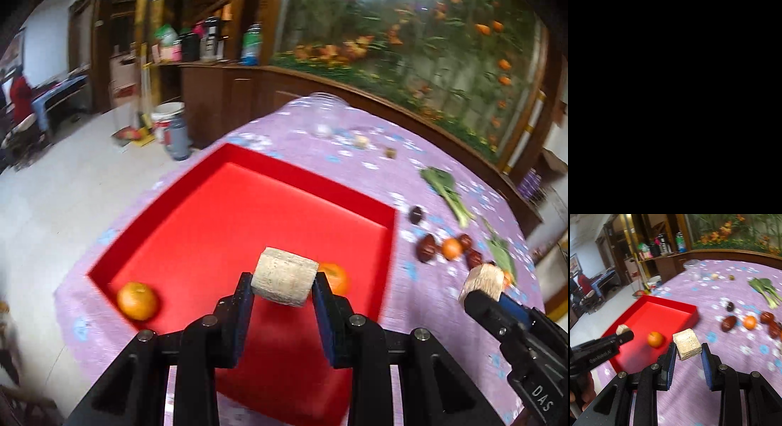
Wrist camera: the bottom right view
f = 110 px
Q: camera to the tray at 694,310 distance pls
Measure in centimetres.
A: 25.3 centimetres.
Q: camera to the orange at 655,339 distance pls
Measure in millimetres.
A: 226 millimetres.
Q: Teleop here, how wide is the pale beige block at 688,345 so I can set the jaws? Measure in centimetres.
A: 2.3 centimetres.
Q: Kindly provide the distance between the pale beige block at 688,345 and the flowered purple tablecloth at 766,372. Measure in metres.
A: 0.171 metres.
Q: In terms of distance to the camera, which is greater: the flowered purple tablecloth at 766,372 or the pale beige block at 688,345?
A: The flowered purple tablecloth.
